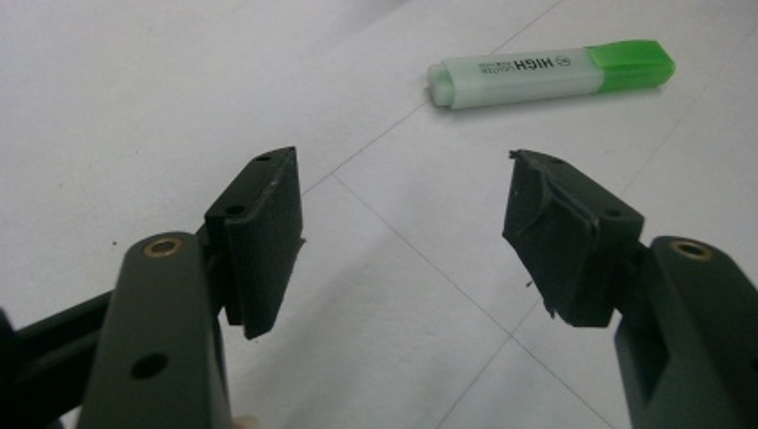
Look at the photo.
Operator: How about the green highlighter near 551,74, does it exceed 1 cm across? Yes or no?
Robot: Yes.
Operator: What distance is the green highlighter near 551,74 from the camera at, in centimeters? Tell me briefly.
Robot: Approximately 17.9 cm.
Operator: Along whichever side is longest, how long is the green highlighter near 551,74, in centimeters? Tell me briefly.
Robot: Looks like 12.2 cm.
